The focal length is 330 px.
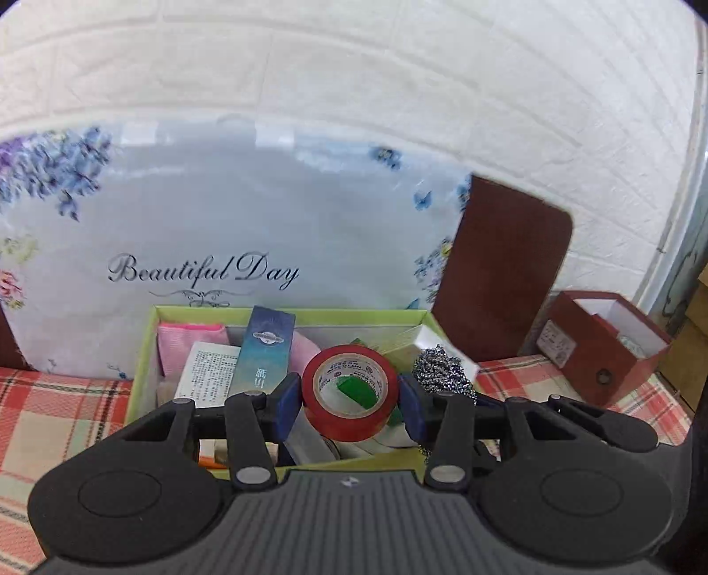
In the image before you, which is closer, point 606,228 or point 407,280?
point 407,280

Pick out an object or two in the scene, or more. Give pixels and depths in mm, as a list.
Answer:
- green box [146,349]: 225 mm

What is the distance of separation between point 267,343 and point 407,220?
16.5 centimetres

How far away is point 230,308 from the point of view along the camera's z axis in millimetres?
286

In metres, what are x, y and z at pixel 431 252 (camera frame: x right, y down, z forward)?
(0.083, -0.048, 0.323)

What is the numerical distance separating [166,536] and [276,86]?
27.9 centimetres

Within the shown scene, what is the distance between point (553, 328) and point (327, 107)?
1.537ft

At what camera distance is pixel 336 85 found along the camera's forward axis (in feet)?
0.76

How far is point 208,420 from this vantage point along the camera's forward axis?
0.09 meters

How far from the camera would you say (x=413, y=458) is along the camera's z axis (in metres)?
0.20

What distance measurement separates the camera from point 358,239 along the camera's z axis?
0.953 feet

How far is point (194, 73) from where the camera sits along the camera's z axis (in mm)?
192

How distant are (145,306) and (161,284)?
30 millimetres

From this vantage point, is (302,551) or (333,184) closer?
(302,551)

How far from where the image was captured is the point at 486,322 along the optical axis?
1.349 feet

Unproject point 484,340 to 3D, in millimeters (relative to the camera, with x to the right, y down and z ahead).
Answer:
(190, 57, 432)

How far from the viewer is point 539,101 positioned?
11.05 inches

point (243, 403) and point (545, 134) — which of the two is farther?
point (545, 134)
